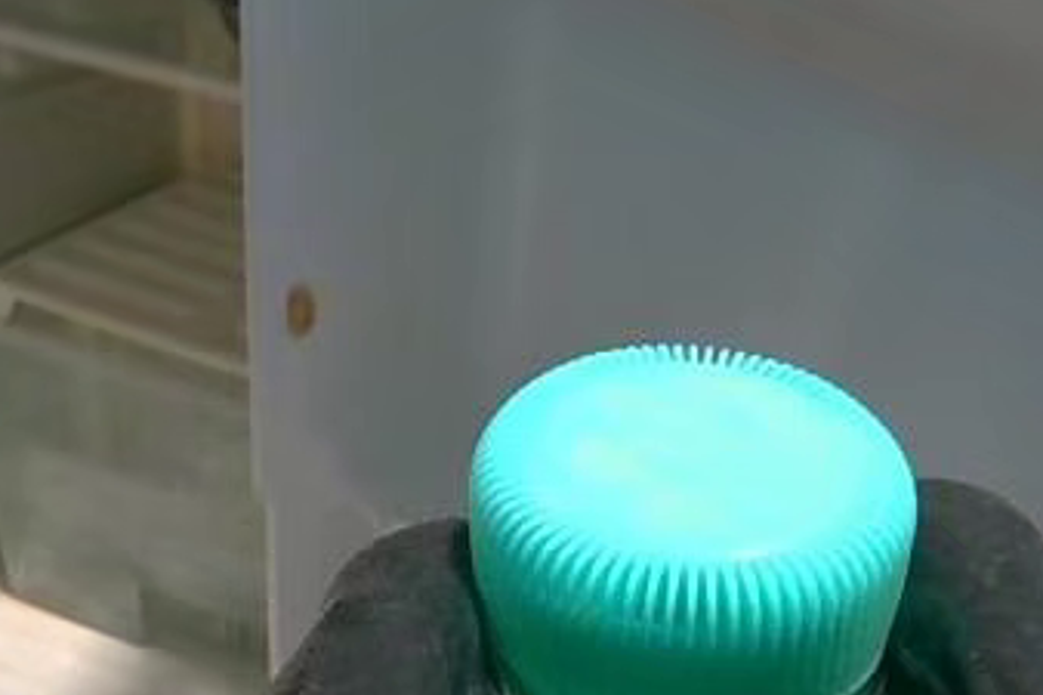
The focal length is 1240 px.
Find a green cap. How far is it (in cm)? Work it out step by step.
Position in the image: (689, 514)
Edges: (476, 566), (905, 566)
Size in the image = 905 - 476 = 429 px
Physical size ≈ 2.7 cm
Depth = focal length × physical size / size in the image = 1240 × 2.7 / 429 = 7.8 cm
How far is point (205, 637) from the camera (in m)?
0.811
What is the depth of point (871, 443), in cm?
8.2
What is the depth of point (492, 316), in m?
0.349
